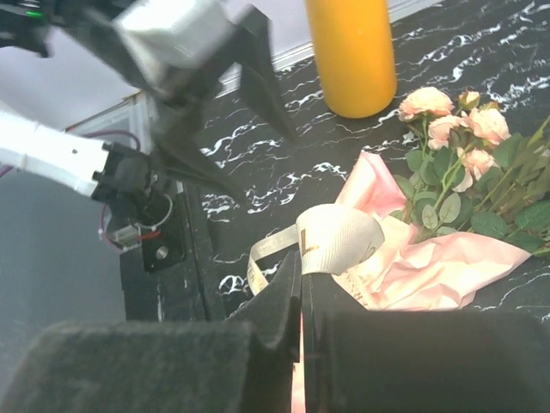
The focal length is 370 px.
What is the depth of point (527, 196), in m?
0.422
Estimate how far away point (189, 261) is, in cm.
56.8
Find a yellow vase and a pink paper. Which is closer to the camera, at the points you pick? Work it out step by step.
Yellow vase: at (349, 21), depth ≈ 45.7 cm
Pink paper: at (420, 277), depth ≈ 40.9 cm
Compare the depths: 40.9 < 45.7
Closer to the camera: pink paper
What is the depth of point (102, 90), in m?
0.755
